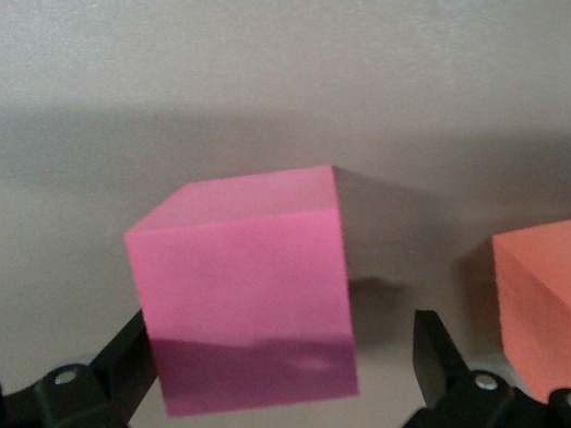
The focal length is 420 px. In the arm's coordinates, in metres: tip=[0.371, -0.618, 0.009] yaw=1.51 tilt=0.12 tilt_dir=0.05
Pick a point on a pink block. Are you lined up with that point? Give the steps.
Pink block: pixel (251, 286)
Spot straight below the gripper: (290, 330)
Error right in the image ~ -0.006 m
Error up in the image ~ 0.040 m
Image right, in the arm's axes = (cos(yaw), sin(yaw)) = (cos(1.51), sin(1.51)) = (0.061, 0.998)
Image up, in the arm's axes = (-sin(yaw), cos(yaw)) = (-0.998, 0.061)
Move = error right * image right + error up * image up = -0.006 * (0.061, 0.998) + 0.040 * (-0.998, 0.061) = (-0.040, -0.004) m
Goal = tip + move = (0.371, -0.618) + (-0.040, -0.004) = (0.331, -0.622) m
Length of the move = sqrt((-0.040)**2 + (-0.004)**2) = 0.040 m
Lined up (within 0.02 m)? 0.040 >= 0.02, so no
